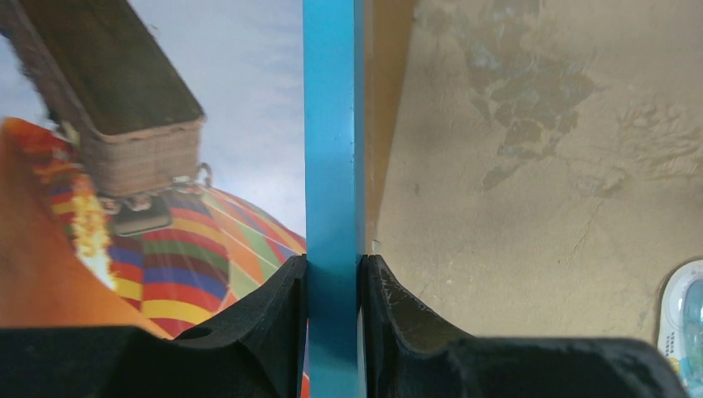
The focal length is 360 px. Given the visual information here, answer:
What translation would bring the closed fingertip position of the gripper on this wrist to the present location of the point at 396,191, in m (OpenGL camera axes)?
(0.039, 0.033, -0.128)

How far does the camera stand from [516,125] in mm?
275

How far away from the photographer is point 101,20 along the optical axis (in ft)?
0.78

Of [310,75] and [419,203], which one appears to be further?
[419,203]

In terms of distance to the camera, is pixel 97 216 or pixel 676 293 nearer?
pixel 97 216

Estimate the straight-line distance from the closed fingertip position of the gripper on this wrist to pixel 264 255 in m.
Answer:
0.14

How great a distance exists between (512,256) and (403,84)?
0.542 feet

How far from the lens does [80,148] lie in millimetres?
250

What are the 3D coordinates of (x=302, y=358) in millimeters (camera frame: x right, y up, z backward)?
(-17, -49, -111)

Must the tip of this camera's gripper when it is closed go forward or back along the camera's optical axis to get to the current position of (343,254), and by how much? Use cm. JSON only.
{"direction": "back", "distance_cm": 1.9}

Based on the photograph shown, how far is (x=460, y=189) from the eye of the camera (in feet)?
0.92

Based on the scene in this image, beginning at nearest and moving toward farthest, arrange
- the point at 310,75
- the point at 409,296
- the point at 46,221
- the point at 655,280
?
the point at 409,296
the point at 310,75
the point at 46,221
the point at 655,280

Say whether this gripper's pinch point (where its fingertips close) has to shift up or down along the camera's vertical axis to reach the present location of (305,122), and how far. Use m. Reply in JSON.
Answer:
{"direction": "up", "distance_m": 0.054}

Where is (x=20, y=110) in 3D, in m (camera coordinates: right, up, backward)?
(-0.231, 0.063, -0.242)

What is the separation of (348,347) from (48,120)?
265 millimetres

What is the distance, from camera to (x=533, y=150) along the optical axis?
0.28m

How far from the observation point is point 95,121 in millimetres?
247

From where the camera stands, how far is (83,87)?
0.24m

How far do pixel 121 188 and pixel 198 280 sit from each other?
8.7 cm

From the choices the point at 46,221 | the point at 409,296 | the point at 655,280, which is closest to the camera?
the point at 409,296

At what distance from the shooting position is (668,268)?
0.30 metres

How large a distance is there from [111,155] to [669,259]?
0.46 meters

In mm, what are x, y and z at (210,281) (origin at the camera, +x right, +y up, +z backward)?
(-112, -61, -273)

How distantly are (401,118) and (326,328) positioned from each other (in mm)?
182

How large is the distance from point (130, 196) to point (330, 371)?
213 millimetres

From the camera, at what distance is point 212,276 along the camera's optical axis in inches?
10.72
